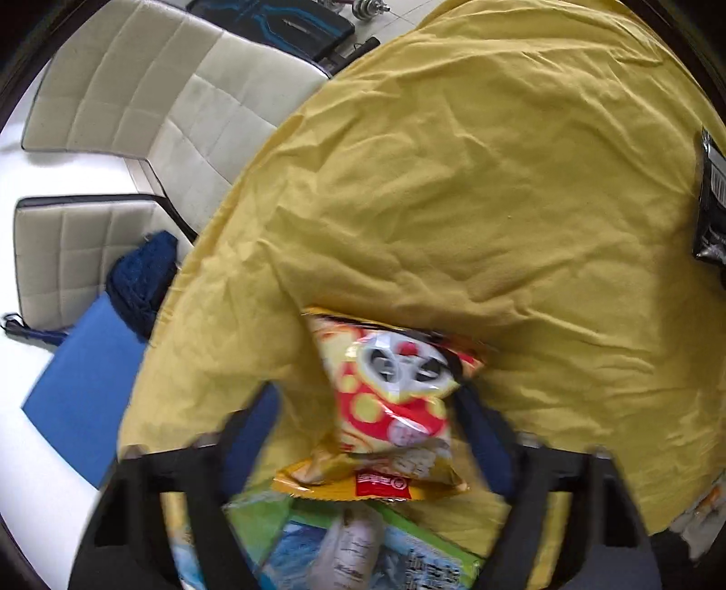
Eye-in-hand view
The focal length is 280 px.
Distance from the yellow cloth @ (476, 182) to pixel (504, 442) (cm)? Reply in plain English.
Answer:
Roughly 7.9cm in a straight line.
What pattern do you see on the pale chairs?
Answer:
The pale chairs have a grid of stitched squares.
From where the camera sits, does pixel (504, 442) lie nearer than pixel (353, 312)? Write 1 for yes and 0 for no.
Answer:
1
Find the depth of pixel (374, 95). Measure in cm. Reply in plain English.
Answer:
7.8cm, roughly.
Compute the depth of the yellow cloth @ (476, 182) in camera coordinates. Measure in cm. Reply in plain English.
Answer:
I'd estimate 7.7cm.
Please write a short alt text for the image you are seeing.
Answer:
Robot gripper poised around a bright cartoon-face packet on a yellow-covered surface.
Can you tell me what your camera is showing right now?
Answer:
Two dark gripper fingers are on either side of a shiny, colourful snack-like packet with a cartoon face, on a wrinkled yellow cloth with other packaging nearby and pale chairs beside it.
